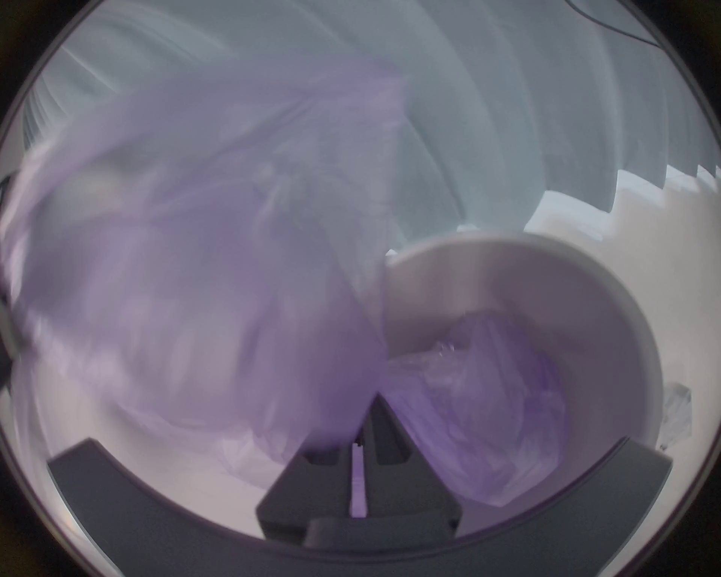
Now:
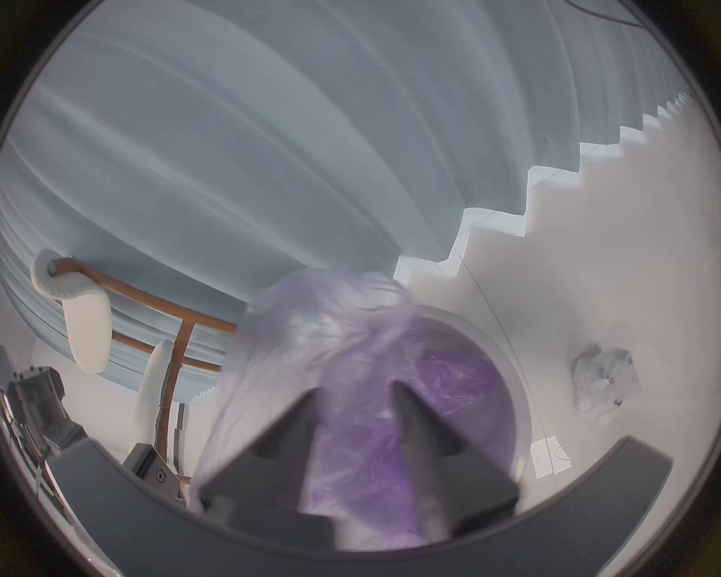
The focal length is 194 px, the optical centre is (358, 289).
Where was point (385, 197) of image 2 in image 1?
[469, 135]
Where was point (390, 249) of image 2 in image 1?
[454, 210]
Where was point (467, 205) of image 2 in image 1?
[549, 187]
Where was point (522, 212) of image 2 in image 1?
[608, 209]
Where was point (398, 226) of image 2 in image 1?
[474, 179]
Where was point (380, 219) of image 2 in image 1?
[454, 166]
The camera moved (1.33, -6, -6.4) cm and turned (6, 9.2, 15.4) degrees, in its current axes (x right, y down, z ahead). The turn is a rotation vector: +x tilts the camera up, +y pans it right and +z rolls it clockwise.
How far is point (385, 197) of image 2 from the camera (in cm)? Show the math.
Same point in image 1: (469, 135)
Lens distortion: too large to triangulate
Estimated depth ≈ 29.5 cm
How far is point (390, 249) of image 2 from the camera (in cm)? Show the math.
Same point in image 1: (454, 210)
Lens distortion: too large to triangulate
Estimated depth ≈ 44.0 cm
